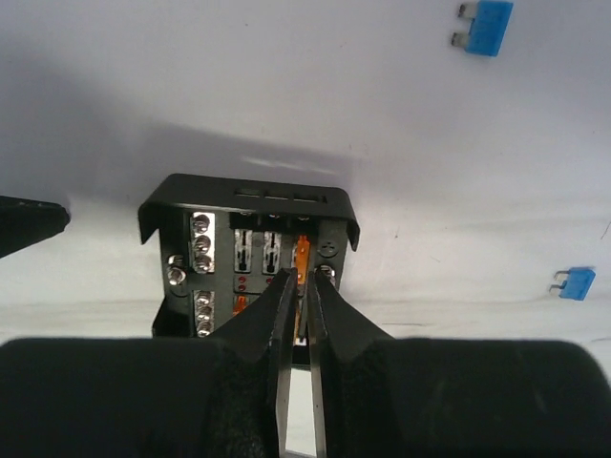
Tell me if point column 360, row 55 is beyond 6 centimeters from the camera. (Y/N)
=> Y
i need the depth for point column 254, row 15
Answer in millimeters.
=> Point column 254, row 15 sits about 142 millimeters away.
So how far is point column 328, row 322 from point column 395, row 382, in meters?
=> Looks like 0.054 meters.
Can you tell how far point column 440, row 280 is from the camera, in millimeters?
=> Maybe 204 millimeters.
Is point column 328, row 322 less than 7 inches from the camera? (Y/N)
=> Y
